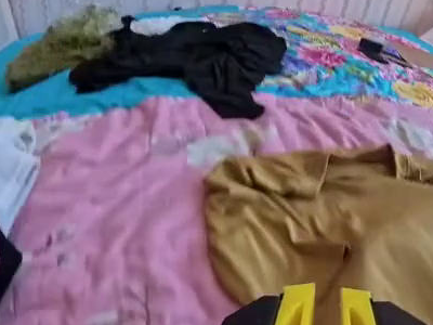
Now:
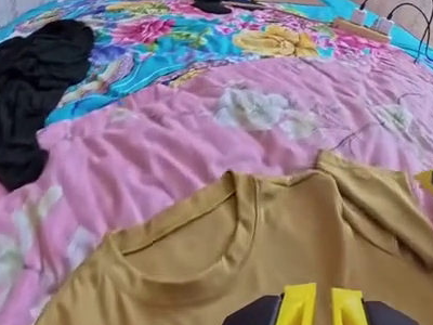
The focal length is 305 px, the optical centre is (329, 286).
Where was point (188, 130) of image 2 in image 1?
[369, 131]
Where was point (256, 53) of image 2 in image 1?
[409, 100]
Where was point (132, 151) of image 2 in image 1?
[329, 129]
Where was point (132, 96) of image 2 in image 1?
[322, 99]
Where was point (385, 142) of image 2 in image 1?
out of view
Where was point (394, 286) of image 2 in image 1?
out of view
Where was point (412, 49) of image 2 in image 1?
out of view
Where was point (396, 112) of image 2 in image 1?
out of view
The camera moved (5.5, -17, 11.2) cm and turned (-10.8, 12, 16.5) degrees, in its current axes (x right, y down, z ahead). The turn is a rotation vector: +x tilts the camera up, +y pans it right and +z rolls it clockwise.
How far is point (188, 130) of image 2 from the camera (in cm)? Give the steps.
Match in image 1: (369, 131)
Lens distortion: too large to triangulate
Depth ≈ 34.1 cm
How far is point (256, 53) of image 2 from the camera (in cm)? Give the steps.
Match in image 1: (409, 100)
Lens distortion: too large to triangulate
Depth ≈ 50.6 cm
